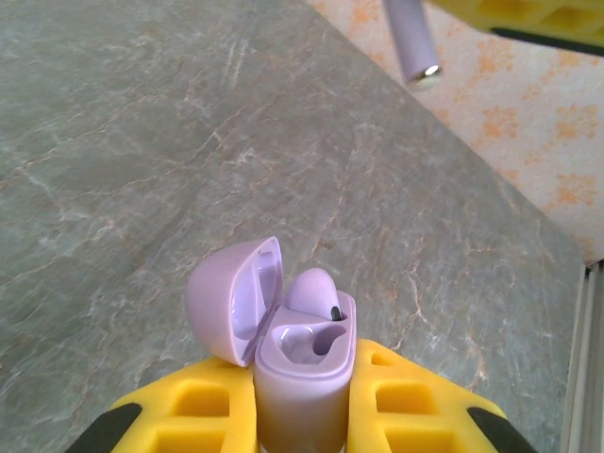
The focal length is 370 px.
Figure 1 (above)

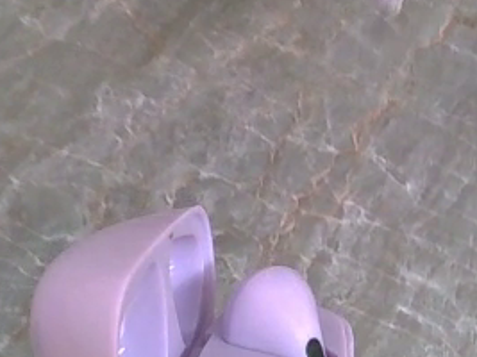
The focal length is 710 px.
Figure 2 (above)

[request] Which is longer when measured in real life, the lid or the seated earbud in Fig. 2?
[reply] The lid
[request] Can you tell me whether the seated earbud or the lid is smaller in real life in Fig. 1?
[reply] The seated earbud
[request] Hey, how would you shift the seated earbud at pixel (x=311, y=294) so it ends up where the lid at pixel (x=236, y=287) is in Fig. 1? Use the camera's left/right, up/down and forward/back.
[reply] 1.6 centimetres left, 0.4 centimetres up, 1.6 centimetres back
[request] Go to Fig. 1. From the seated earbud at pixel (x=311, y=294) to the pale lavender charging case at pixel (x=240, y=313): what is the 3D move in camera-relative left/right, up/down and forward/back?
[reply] 1.5 centimetres left, 0.2 centimetres down, 1.2 centimetres back
